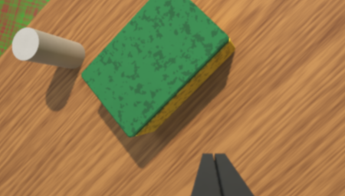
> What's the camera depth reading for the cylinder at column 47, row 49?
Around 210 mm.
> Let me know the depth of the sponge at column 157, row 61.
Around 185 mm.
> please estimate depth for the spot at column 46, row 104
Around 264 mm.
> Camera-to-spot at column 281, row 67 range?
Around 195 mm.
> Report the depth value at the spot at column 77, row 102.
Around 253 mm.
